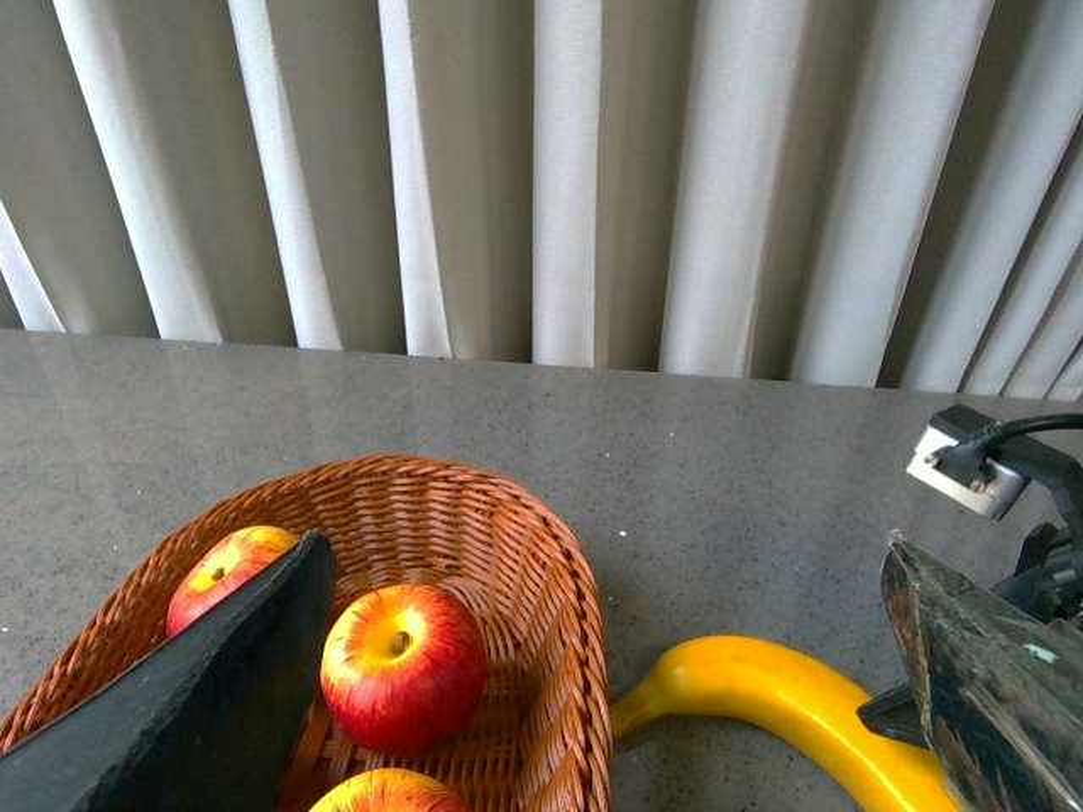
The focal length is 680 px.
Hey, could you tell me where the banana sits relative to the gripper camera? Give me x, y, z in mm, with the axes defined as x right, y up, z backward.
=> (109, -132, -328)
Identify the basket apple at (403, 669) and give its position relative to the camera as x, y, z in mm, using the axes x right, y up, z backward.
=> (-56, -104, -274)
